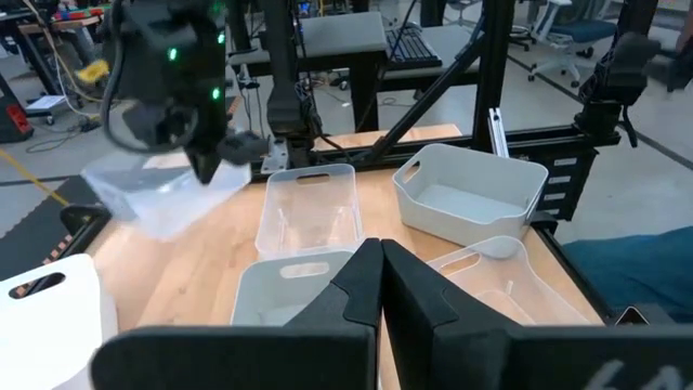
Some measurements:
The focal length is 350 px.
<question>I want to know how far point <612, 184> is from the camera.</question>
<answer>193.0 centimetres, roughly.</answer>
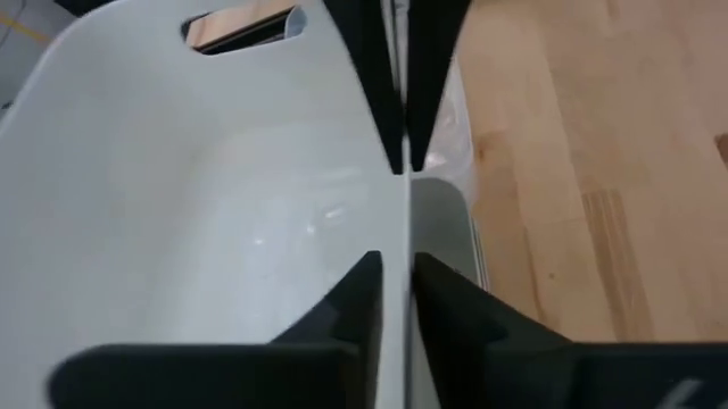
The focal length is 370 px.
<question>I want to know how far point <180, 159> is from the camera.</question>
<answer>26.0 centimetres, roughly.</answer>
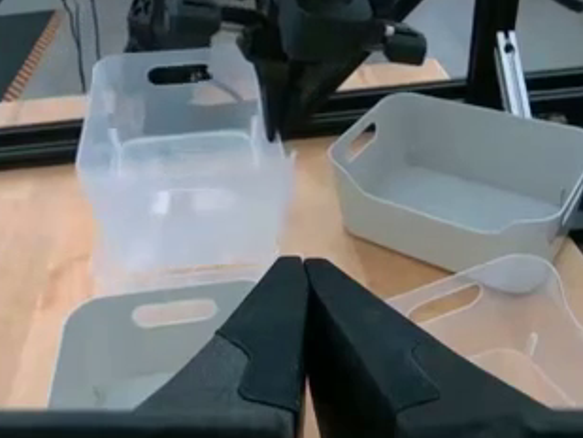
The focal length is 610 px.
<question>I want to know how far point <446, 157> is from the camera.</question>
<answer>60.8 centimetres, roughly.</answer>
